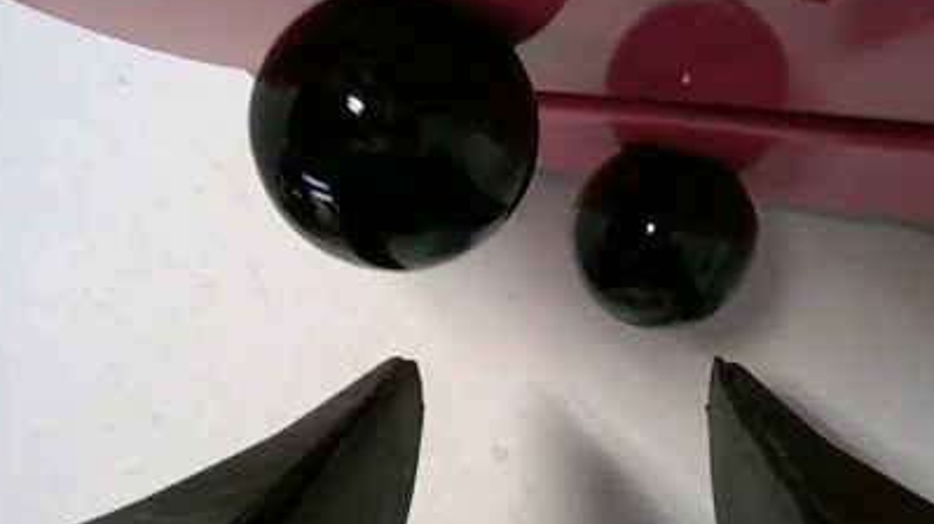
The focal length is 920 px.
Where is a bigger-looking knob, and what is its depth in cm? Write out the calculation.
Position in the image: (394, 129)
Edges: (252, 109), (537, 149)
Size in the image = √((537 - 252)² + (149 - 109)²) = 288 px
Real size ≈ 3.0 cm
Distance = focal length · real size / size in the image = 920 · 3.0 / 288 = 9.6 cm
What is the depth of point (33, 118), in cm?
35.1
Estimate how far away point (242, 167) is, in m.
0.272
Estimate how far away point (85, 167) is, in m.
0.323
